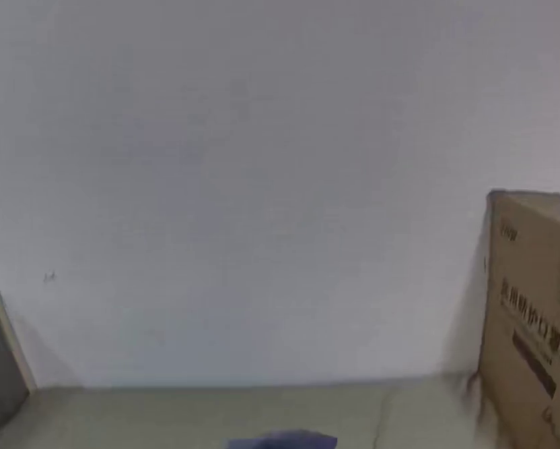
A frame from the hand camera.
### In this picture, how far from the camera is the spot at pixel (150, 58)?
88.8 centimeters

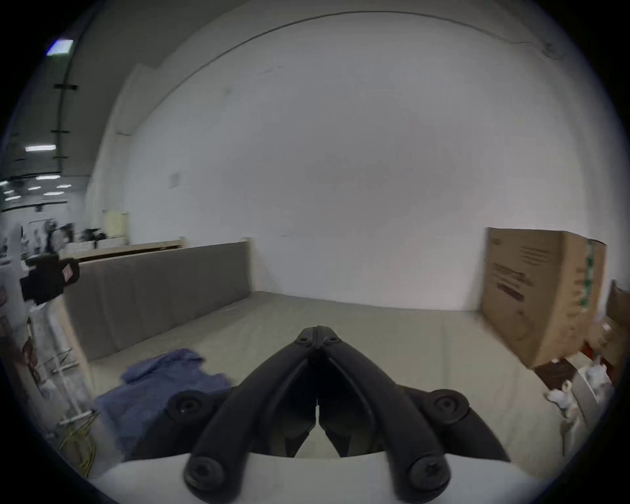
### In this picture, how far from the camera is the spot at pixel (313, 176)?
107.3 centimeters

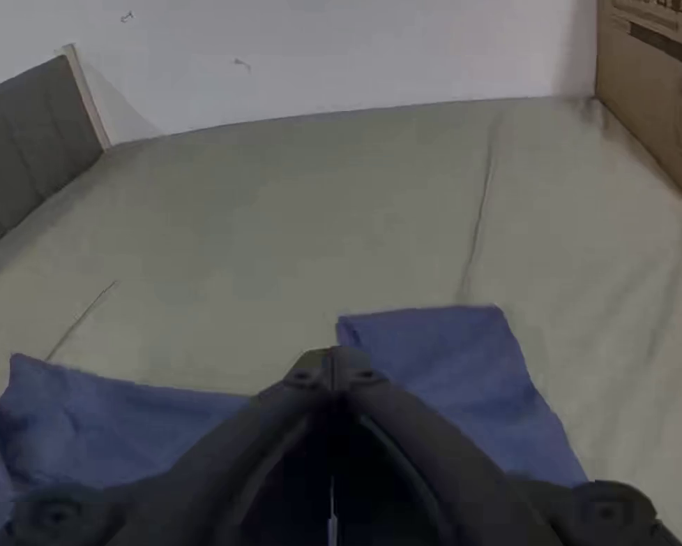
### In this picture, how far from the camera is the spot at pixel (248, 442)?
7.6 centimeters

